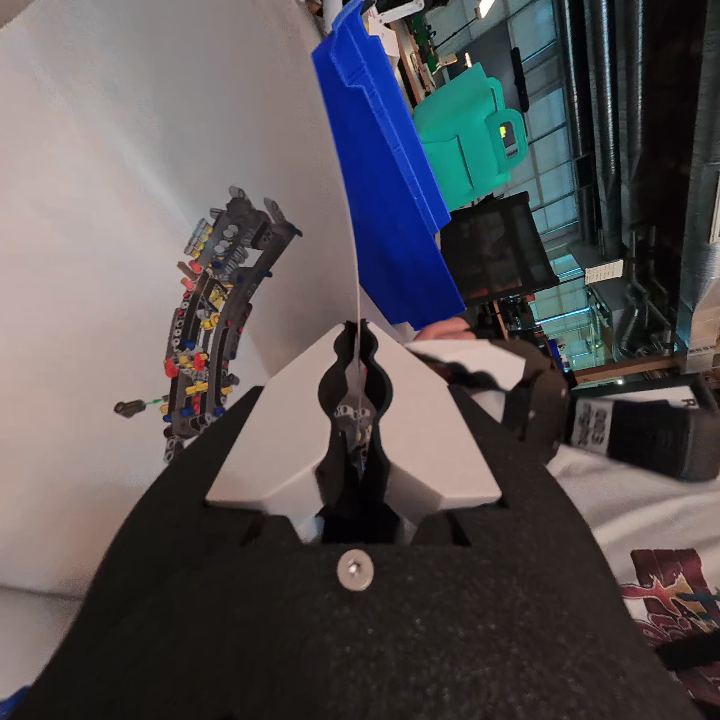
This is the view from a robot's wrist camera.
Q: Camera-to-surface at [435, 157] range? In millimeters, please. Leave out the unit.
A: 1029
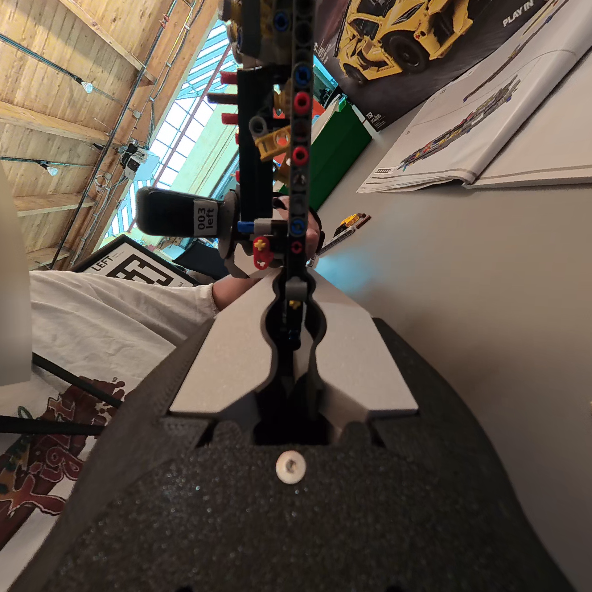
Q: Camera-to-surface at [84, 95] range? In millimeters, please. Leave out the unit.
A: 3414
